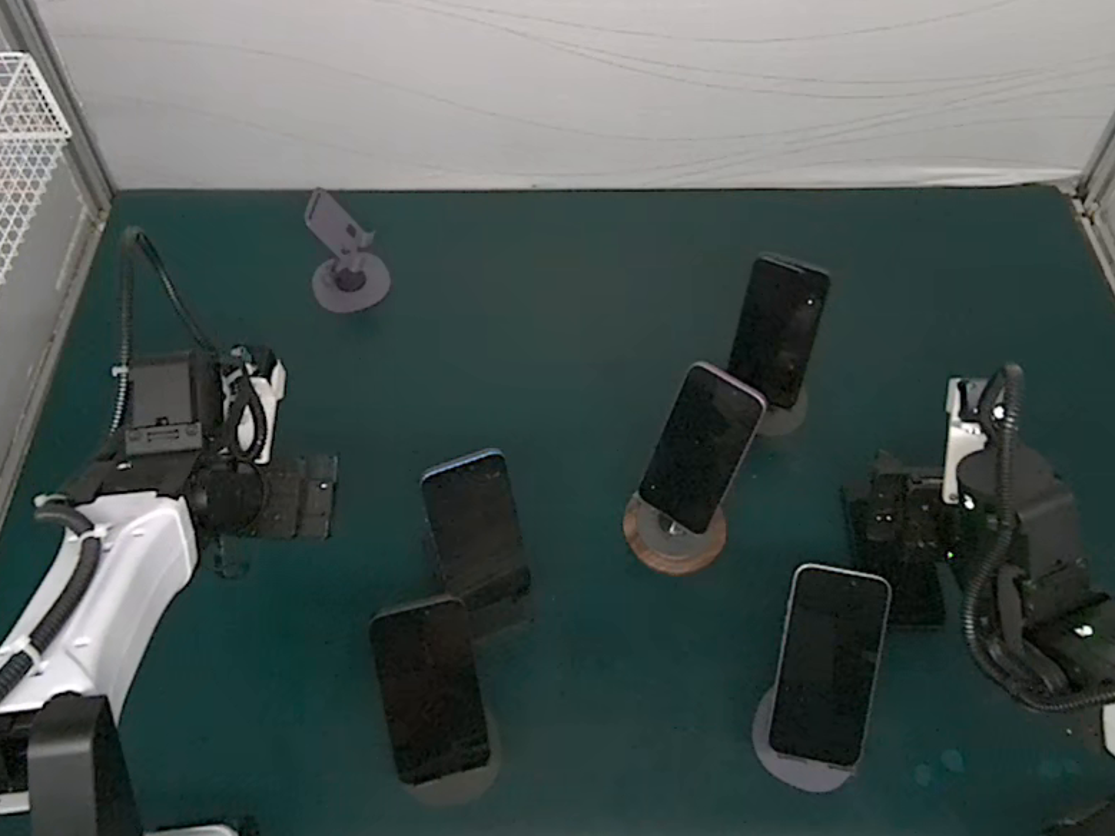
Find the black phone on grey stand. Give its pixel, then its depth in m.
(886, 533), 0.814 m
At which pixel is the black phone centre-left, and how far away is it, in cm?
(470, 504), 82.3 cm
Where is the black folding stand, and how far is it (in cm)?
(504, 607), 88.4 cm
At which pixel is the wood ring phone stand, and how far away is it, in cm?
(657, 540), 95.7 cm
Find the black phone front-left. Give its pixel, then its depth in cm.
(428, 670), 75.7 cm
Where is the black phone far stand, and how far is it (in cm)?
(775, 341), 99.1 cm
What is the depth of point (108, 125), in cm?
119.7
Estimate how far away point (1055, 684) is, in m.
0.608
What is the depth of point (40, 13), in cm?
108.0
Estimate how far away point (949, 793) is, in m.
0.831
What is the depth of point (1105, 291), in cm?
116.9
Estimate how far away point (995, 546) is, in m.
0.634
